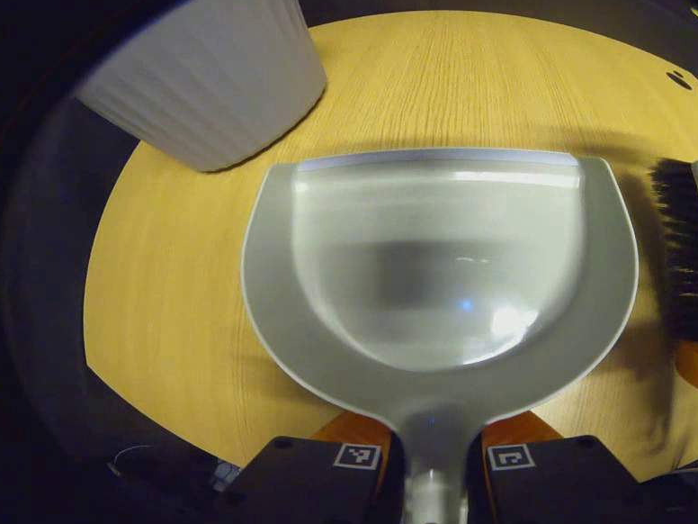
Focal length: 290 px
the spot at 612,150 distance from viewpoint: 4.8in
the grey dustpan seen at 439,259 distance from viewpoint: 5.4in
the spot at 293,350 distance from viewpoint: 4.9in
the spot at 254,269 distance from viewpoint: 5.5in
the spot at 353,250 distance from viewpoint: 5.9in
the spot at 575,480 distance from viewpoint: 1.4in
